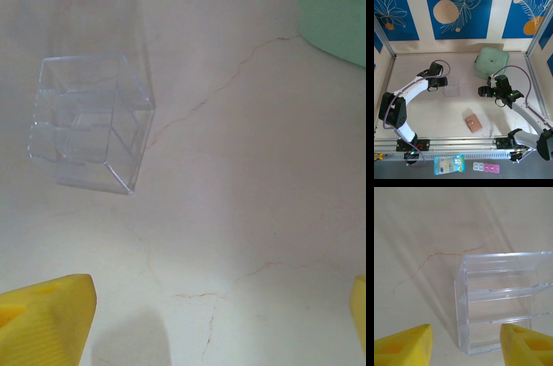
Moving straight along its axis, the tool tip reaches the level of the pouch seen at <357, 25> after 17.1 cm.
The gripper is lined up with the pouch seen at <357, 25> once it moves 9.6 cm right and 7.7 cm up.
